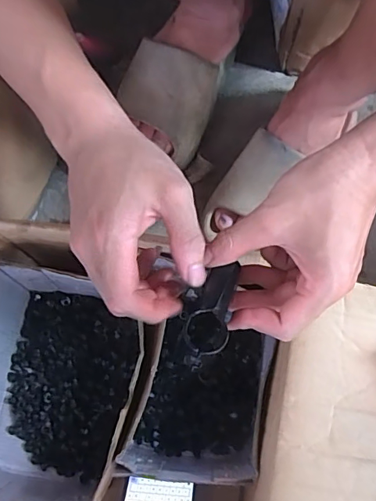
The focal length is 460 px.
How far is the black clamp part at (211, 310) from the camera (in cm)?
30.1
